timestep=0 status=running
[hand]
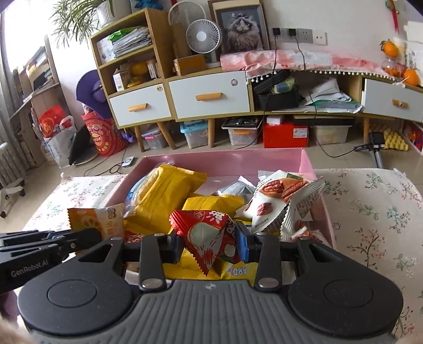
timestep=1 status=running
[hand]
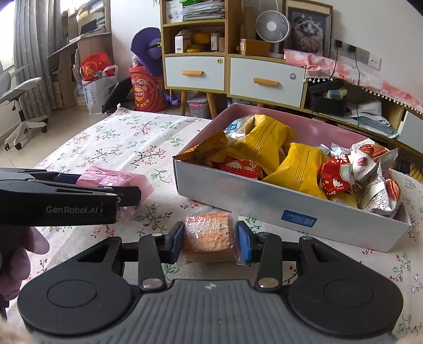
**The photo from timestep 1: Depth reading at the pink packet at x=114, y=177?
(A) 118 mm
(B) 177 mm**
B

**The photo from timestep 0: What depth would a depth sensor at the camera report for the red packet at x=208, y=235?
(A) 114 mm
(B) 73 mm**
A

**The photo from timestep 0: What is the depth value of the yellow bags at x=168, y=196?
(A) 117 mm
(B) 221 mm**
B

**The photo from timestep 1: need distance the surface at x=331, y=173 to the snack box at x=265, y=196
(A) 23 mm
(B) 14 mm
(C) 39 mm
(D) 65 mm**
D

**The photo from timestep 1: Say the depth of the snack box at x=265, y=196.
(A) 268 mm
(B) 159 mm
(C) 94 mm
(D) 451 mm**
B

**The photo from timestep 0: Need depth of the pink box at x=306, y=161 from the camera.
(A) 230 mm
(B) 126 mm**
A

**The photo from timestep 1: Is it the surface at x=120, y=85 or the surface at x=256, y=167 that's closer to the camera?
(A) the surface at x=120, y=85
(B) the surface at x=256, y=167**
B

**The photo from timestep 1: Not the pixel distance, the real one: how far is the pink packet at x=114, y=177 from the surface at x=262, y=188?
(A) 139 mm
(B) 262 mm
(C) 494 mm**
A

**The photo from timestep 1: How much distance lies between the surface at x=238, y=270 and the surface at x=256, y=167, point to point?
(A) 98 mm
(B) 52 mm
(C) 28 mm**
A

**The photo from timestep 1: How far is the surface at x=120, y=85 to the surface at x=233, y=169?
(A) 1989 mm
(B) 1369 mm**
B

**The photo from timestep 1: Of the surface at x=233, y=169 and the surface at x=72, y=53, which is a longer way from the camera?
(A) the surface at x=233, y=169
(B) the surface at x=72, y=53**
B

